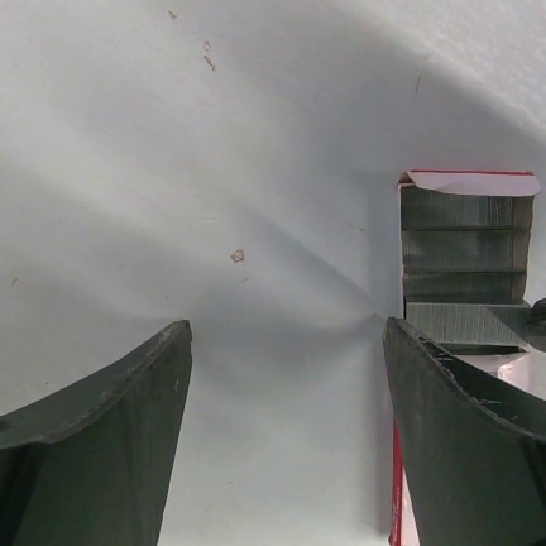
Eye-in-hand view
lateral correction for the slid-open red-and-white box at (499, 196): right
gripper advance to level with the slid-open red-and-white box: 3.0 cm
